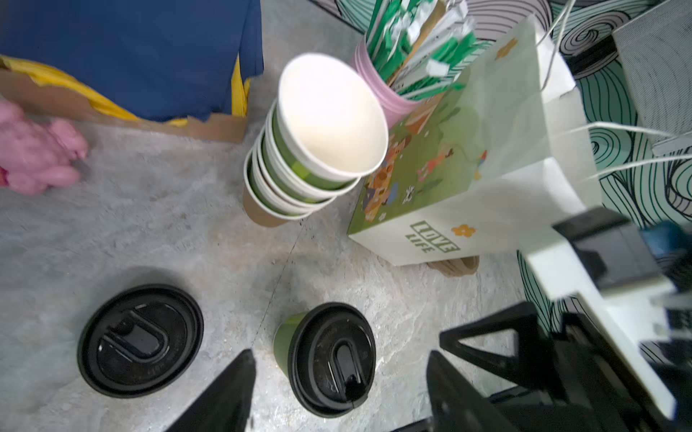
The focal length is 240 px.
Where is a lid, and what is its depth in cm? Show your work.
Location: (140, 341)
Endpoints: (112, 298), (169, 383)
Size in pixels = √((169 − 112)² + (383 − 298)²) = 102 px
Real size ≈ 8.5 cm
Distance = focal length × real size ÷ size in pixels = 240 × 8.5 ÷ 102 = 20.0 cm
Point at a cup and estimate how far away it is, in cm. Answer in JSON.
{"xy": [330, 116], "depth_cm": 20.4}
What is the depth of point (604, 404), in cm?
12.3
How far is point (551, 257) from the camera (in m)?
0.126
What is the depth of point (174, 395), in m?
0.241
